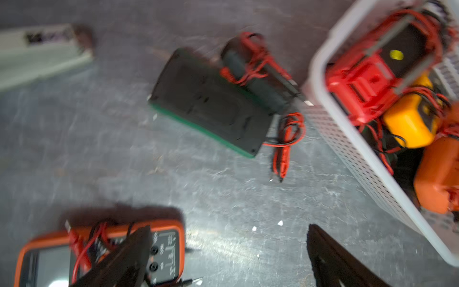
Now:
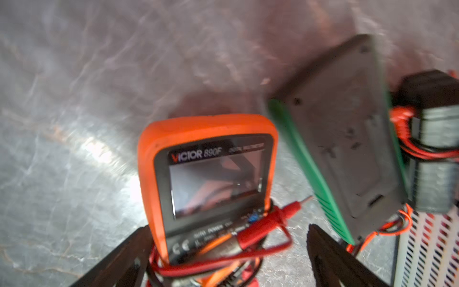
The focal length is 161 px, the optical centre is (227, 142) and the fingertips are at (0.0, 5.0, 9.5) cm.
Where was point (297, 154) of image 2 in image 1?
[178, 120]
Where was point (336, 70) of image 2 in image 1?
[168, 73]
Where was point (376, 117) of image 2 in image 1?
[208, 80]
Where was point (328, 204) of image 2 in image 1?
[220, 140]
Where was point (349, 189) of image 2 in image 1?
[221, 124]
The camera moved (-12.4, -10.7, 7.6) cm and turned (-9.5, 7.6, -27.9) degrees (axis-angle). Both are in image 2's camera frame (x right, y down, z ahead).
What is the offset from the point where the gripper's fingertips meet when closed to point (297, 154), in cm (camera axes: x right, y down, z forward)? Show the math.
Match in image 1: (178, 120)
Lens distortion: small
Corrected for the turn = (178, 120) rotated by (9.5, -7.6, 27.9) degrees = (176, 63)
Parallax in x = 176 - 297 = -121 px
Pixels from centre = 176 - 227 = -51 px
Depth = (focal length · move right - pixels from centre · move ahead) / parallax = (161 · (-12.4) - (-51) · 7.6) / (-121) = (-1996.4 - (-387.6)) / (-121) = -1608.8 / (-121) = 13.3 cm
Right of the camera = (x - centre x) · depth / focal length = (297 - 227) · 13.3 / 161 = 5.8 cm
Down from the camera = (y - centre y) · depth / focal length = (154 - 142) · 13.3 / 161 = 1.0 cm
From the fingertips = (right, down, depth) - fingertips = (5.8, 1.0, 13.3) - (0.0, 5.0, 9.5) = (5.8, -4.0, 3.8) cm
Between the fingers? no
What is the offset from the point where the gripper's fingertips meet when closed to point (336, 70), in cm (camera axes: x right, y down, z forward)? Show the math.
Match in image 1: (168, 73)
Lens distortion: small
Corrected for the turn = (168, 73) rotated by (9.5, -7.6, 27.9) degrees = (189, 6)
Parallax in x = 189 - 336 = -147 px
Pixels from centre = 189 - 227 = -38 px
Depth = (focal length · move right - pixels from centre · move ahead) / parallax = (161 · (-12.4) - (-38) · 7.6) / (-147) = (-1996.4 - (-288.8)) / (-147) = -1707.6 / (-147) = 11.6 cm
Right of the camera ≈ 7.8 cm
Down from the camera ≈ -4.8 cm
From the fingertips = (right, down, depth) - fingertips = (7.8, -4.8, 11.6) - (0.0, 5.0, 9.5) = (7.8, -9.8, 2.1) cm
Between the fingers? no
